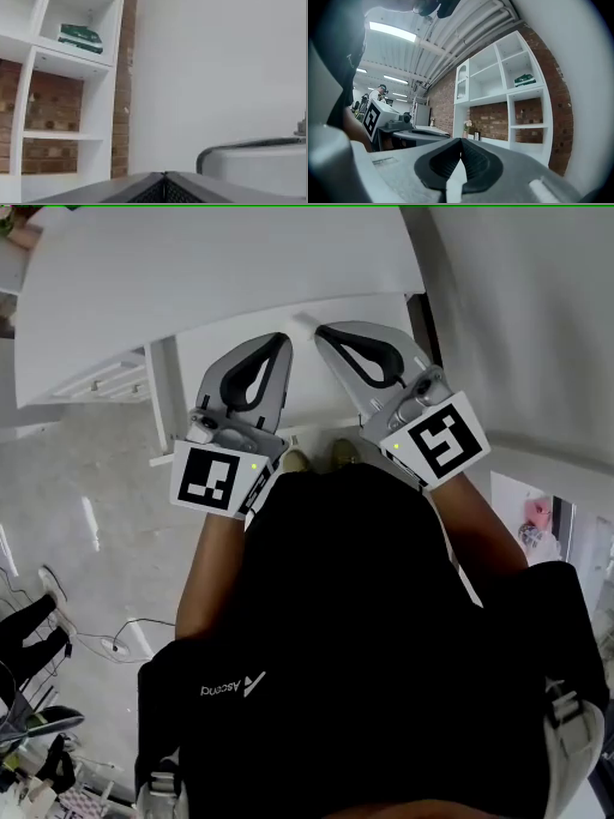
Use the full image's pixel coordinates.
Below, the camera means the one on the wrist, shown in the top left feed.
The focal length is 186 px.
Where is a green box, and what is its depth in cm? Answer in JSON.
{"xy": [78, 39], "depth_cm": 62.0}
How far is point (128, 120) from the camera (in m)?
1.091
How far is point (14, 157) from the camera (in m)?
0.436
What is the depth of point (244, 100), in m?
0.676
